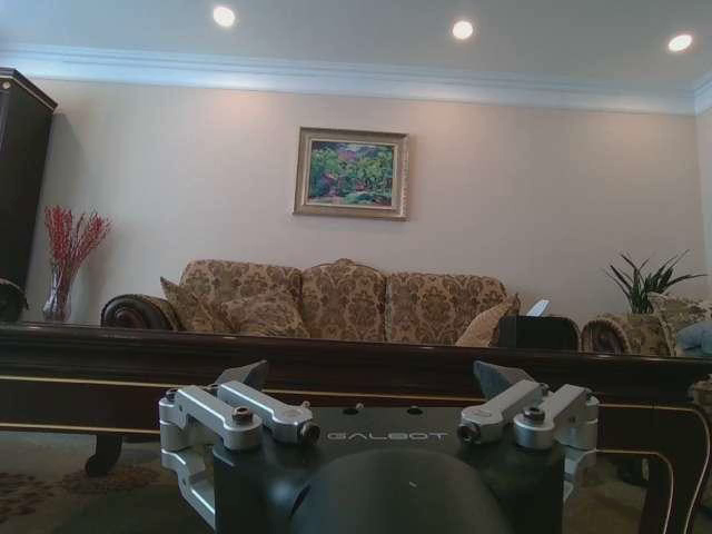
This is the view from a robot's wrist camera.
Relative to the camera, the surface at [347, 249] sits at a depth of 121.7 in.
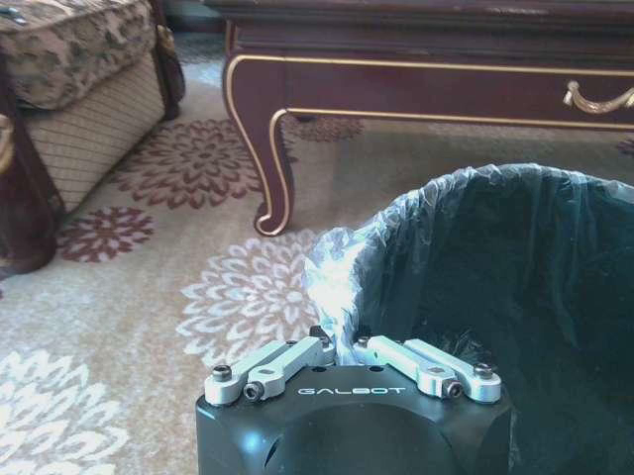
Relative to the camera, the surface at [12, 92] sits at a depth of 29.1 in.
